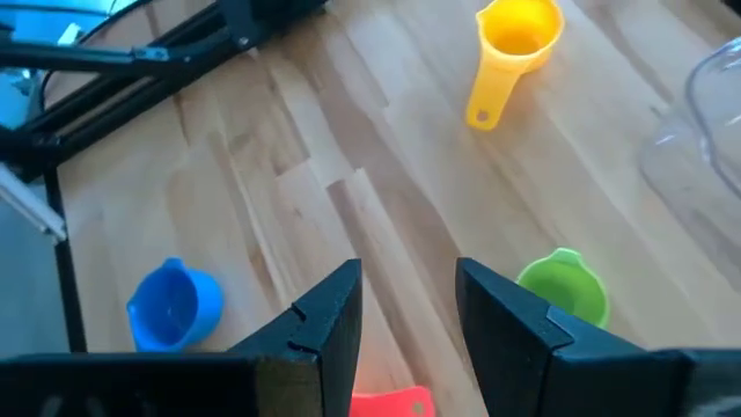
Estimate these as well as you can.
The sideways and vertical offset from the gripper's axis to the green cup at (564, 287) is 0.137 m to the right and 0.107 m down.
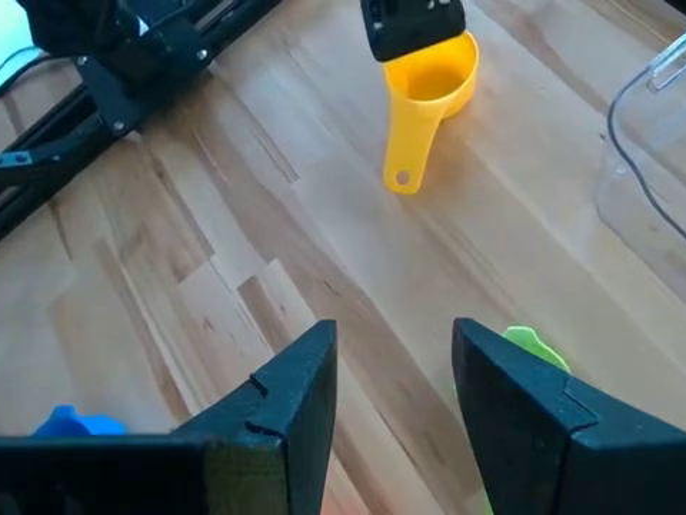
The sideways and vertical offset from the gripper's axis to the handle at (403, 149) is 0.023 m to the right and 0.010 m up.
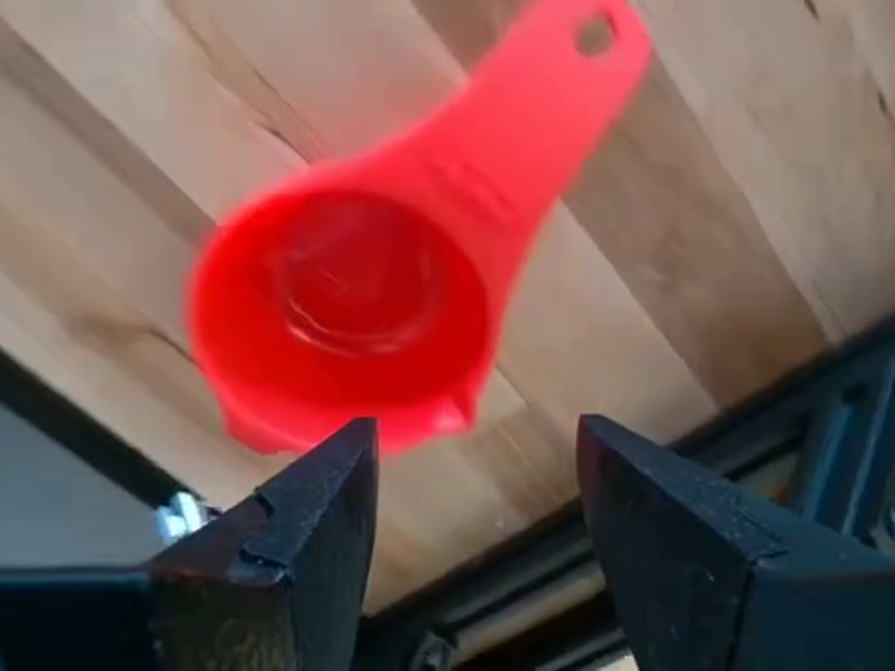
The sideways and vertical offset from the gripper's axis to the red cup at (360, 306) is 0.030 m to the left and 0.002 m up.
